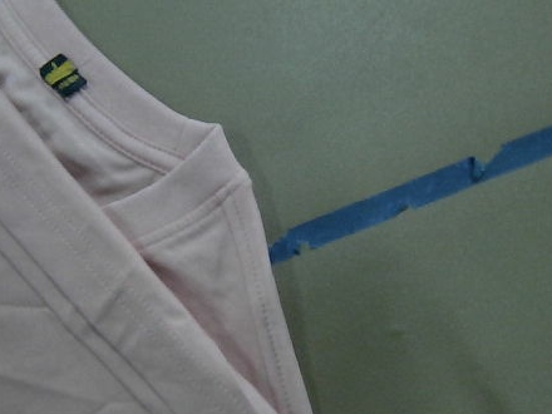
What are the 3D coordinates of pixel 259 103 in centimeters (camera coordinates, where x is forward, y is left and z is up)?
(21.7, 0.6, 3.8)

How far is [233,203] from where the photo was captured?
20.5 centimetres

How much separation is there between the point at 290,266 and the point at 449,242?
0.055m

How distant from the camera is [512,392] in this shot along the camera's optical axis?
0.627 feet

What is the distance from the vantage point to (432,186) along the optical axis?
20.7 centimetres

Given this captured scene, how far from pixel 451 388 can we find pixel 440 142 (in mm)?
84

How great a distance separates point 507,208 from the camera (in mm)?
203

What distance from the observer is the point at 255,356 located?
196mm

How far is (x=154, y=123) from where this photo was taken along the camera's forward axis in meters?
0.215

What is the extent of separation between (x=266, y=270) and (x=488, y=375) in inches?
3.17

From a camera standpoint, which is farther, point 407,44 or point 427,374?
point 407,44

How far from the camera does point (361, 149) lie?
211 millimetres

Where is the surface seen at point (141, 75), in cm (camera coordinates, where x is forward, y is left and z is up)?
(22.1, 5.1, 5.0)

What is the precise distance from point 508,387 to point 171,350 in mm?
112

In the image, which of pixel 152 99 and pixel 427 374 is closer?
pixel 427 374

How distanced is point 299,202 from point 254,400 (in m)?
0.070

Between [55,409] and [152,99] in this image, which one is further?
[152,99]

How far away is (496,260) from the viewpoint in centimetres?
20.0

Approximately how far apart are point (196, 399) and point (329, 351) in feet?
0.158

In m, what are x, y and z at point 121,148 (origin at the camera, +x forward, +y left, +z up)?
(0.213, 0.057, 0.022)

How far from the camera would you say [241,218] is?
0.670 feet
